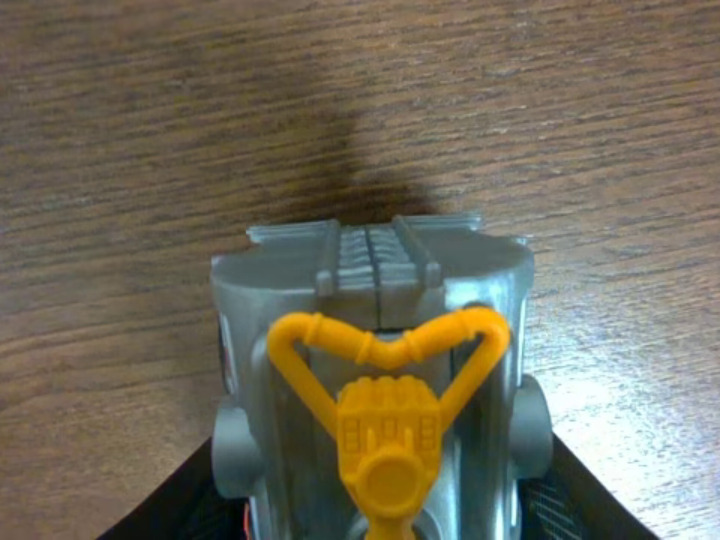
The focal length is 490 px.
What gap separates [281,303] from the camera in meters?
0.064

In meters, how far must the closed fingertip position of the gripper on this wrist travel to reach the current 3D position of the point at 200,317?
0.057

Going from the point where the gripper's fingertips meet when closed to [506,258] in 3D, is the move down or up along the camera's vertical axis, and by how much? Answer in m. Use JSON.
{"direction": "up", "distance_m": 0.036}

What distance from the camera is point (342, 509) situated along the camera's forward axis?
0.070m

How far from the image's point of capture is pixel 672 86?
12.2 centimetres

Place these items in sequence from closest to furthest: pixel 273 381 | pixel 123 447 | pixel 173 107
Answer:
pixel 273 381
pixel 173 107
pixel 123 447

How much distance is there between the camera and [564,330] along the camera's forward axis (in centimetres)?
13.8

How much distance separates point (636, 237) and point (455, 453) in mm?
95

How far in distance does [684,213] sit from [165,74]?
138 millimetres

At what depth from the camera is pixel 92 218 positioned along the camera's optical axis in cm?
11.8

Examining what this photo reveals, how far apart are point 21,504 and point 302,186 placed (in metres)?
0.120

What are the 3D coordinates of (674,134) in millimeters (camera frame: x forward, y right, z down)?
(126, 82, -36)

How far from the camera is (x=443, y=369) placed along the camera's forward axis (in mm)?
66

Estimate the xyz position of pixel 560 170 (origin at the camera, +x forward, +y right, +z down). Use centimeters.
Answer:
(12.5, 5.2, -2.6)

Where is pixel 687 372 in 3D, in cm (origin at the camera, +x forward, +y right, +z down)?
(14.5, 9.9, 3.1)

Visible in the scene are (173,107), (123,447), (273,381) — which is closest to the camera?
(273,381)

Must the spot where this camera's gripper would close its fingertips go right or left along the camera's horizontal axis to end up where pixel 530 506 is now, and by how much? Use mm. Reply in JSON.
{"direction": "right", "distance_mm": 22}

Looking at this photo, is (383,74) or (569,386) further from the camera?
(569,386)

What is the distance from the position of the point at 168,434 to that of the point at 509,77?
0.130m

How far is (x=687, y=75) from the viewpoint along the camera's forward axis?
122mm

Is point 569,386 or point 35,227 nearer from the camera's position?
point 35,227

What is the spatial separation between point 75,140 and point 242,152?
3.8cm

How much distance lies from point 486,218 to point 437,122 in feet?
0.091

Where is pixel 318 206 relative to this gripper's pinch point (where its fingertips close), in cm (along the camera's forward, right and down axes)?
(2.7, -1.0, -5.0)

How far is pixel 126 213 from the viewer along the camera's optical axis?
0.118m

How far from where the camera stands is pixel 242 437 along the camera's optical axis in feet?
0.221

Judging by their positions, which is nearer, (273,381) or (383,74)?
(273,381)
